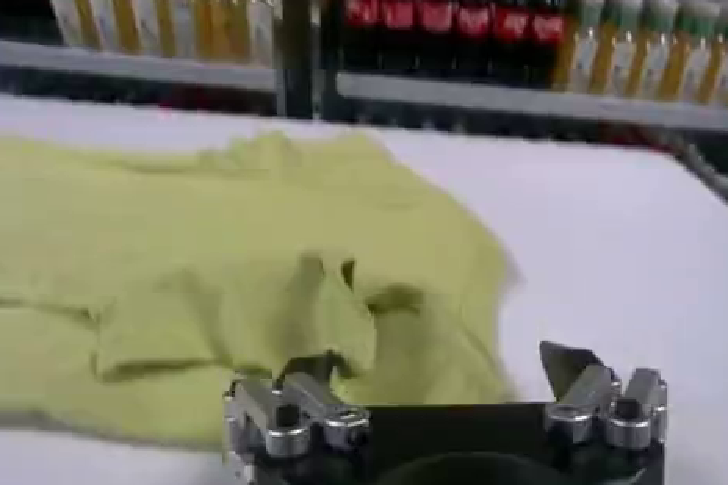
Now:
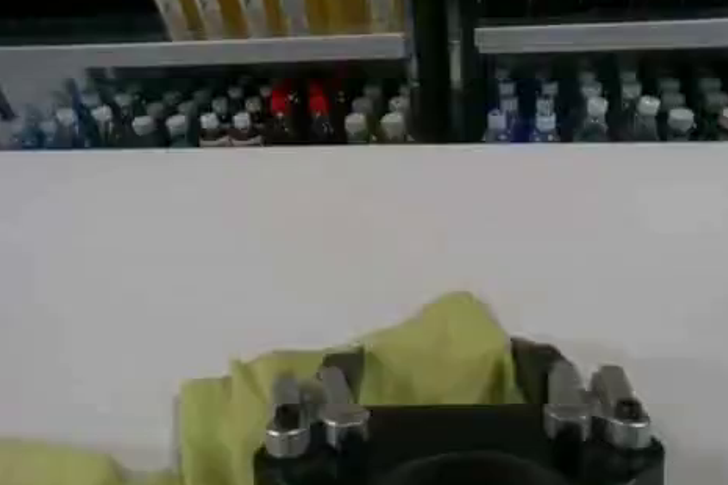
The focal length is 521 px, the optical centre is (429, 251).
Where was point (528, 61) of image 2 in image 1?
[383, 108]
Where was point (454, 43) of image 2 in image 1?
[316, 80]
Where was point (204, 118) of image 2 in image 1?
hidden
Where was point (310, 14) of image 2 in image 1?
[199, 45]
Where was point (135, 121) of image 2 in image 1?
hidden
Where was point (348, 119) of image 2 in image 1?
hidden
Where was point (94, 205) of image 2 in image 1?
[4, 126]
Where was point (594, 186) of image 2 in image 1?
[367, 148]
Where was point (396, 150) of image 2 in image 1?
[244, 120]
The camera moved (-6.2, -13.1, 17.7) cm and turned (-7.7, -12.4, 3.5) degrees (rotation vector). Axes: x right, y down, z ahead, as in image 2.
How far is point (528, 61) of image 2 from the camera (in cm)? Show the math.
In image 1: (383, 108)
Lens distortion: small
With the camera's turn undone = (383, 108) rotated by (7.7, 12.4, -3.5) degrees = (485, 28)
Shift in x = 485 - 528 = -43 px
Pixels from centre = 485 - 429 = 56 px
Depth = (focal length · move right - pixels from centre · move ahead) / shift = (521 · (-6.2) - 56 · 17.7) / (-43) = (-3230.2 - 991.2) / (-43) = -4221.4 / (-43) = 98.2 cm
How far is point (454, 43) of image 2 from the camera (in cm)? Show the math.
In image 1: (316, 80)
Lens distortion: small
With the camera's turn undone = (316, 80) rotated by (7.7, 12.4, -3.5) degrees = (415, 8)
Shift in x = 415 - 454 = -39 px
Pixels from centre = 415 - 429 = -14 px
Depth = (focal length · move right - pixels from centre · move ahead) / shift = (521 · (-6.2) - (-14) · 17.7) / (-39) = (-3230.2 - (-247.8)) / (-39) = -2982.4 / (-39) = 76.5 cm
